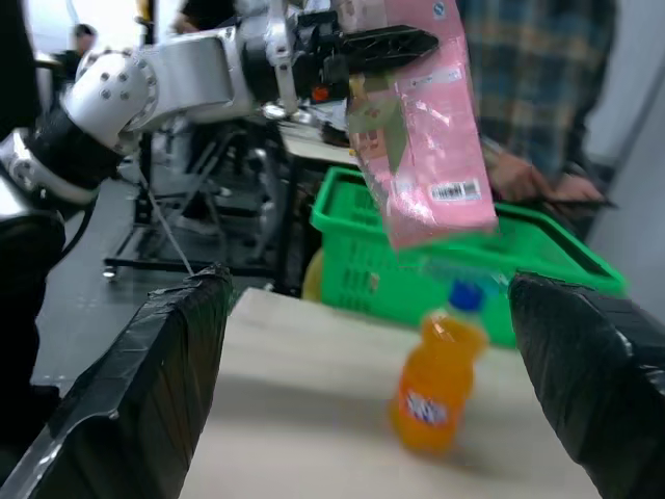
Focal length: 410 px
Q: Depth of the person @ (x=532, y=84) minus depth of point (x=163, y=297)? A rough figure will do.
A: 774 millimetres
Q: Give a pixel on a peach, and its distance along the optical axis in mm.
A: not found
